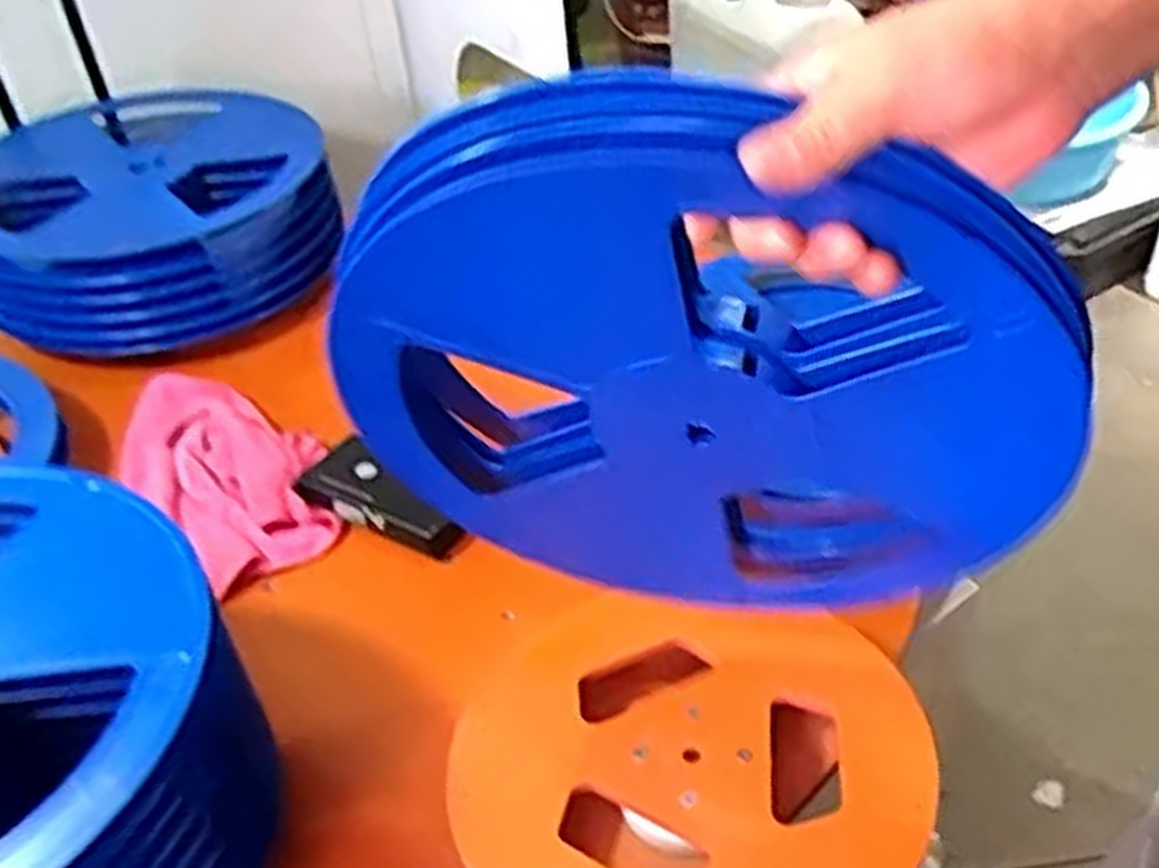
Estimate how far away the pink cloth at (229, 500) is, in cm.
91.1
